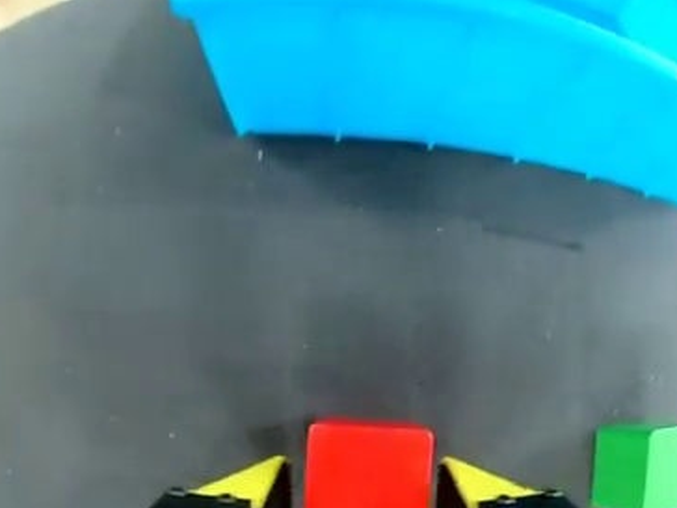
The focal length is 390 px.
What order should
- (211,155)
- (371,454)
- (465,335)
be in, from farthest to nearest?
(211,155)
(465,335)
(371,454)

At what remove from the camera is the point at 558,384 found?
11.3cm

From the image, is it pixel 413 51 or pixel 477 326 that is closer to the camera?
pixel 413 51

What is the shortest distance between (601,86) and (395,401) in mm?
117

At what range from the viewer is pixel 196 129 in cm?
14.7

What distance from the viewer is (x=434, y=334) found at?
4.67 inches

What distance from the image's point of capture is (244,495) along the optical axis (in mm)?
78

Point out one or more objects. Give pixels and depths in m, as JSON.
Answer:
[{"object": "red cube", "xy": [367, 482], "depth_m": 0.078}, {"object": "blue box", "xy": [460, 45], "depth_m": 0.092}]

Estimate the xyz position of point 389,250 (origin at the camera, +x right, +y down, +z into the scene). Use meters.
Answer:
(0.017, -0.001, 0.128)

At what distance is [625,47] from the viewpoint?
7.4 centimetres

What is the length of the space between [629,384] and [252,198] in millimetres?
156

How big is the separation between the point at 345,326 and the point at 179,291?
57 mm

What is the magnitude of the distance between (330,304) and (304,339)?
1.4 centimetres

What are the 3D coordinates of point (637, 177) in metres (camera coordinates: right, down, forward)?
(0.124, -0.038, 0.130)

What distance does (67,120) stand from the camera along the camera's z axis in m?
0.154

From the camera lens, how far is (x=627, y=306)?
0.122 metres

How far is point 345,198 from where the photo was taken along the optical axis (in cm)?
13.5

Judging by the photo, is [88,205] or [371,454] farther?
[88,205]
